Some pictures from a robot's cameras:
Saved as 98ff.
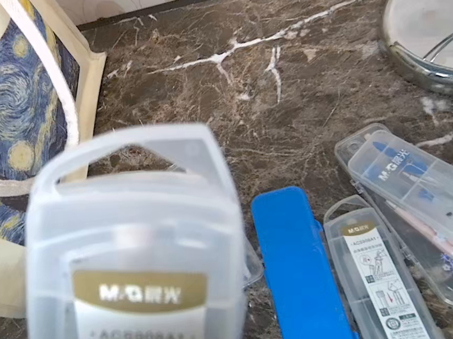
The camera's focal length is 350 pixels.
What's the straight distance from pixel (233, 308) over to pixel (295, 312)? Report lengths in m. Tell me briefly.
It comes to 0.259 meters.

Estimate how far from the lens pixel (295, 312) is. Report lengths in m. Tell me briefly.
Somewhere near 0.316 meters.

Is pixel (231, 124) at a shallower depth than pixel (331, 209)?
Nope

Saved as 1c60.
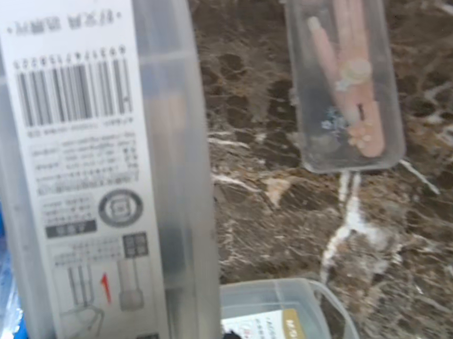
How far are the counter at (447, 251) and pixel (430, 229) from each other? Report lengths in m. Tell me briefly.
Approximately 0.011 meters.

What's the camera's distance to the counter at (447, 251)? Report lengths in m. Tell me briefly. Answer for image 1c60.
Depth: 0.201 meters.

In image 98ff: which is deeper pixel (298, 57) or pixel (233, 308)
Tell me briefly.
That's pixel (298, 57).

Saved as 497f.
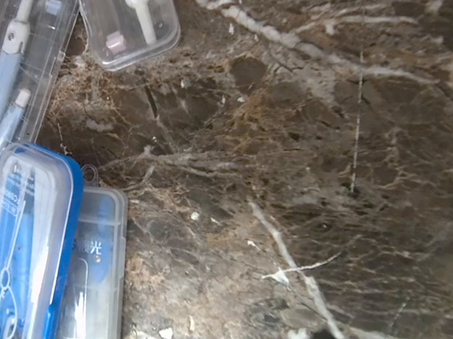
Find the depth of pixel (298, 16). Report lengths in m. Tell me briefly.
It's roughly 0.174 meters from the lens.

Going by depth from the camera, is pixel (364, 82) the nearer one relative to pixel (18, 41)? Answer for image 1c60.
Nope

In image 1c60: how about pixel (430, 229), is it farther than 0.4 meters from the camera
Nope

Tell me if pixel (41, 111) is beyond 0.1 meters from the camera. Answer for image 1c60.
Nope

